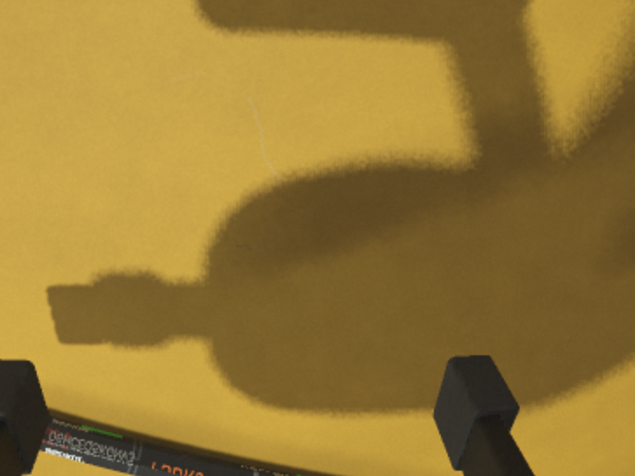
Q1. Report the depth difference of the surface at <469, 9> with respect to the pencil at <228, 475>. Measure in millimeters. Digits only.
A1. -38

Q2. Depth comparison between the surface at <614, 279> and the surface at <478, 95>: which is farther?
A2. surface at <614, 279>

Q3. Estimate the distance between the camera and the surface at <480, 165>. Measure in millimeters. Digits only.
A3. 106

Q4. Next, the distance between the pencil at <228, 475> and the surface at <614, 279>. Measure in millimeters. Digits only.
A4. 115

